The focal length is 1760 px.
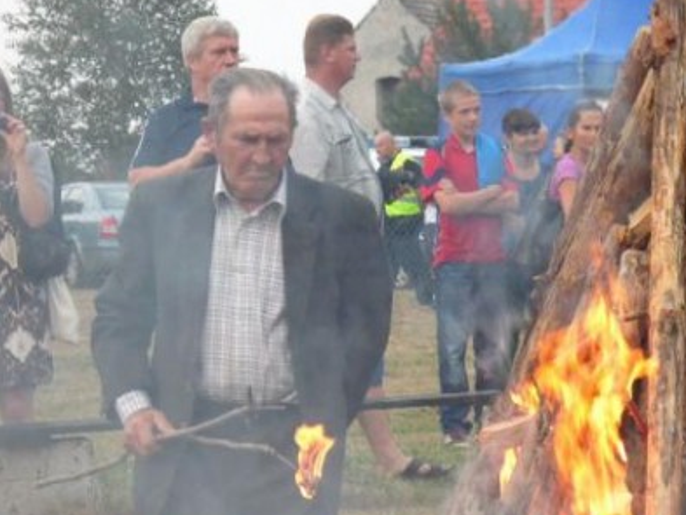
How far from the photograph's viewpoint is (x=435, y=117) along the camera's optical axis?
10.7 m

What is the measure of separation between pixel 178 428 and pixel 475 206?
15.4 ft

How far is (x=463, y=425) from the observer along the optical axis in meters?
9.52

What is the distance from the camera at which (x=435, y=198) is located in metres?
9.34

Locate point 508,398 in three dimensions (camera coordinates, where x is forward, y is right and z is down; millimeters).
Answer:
(3854, 365, 311)

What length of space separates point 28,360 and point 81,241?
1659cm

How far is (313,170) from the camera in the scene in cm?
710

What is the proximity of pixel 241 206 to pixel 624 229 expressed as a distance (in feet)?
4.04

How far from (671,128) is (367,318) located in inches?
54.4

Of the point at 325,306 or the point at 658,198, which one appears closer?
the point at 658,198

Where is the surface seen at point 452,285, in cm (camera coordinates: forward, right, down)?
(926, 58, 15)

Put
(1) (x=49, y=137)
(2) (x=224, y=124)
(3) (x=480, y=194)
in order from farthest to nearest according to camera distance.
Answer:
(1) (x=49, y=137), (3) (x=480, y=194), (2) (x=224, y=124)

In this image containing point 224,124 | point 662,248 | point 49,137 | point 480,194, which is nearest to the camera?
point 662,248

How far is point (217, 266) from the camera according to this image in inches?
181

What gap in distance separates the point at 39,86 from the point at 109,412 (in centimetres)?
565

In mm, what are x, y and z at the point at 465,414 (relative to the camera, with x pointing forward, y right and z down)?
(9587, 667, 859)

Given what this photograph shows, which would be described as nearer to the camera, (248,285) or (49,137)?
(248,285)

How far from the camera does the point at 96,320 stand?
4.74m

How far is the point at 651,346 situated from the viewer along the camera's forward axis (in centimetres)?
338

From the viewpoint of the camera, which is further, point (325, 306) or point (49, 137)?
point (49, 137)

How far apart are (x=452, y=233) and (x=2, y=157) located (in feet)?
8.58

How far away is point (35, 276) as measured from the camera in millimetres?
7503

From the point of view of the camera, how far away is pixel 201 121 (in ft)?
22.5
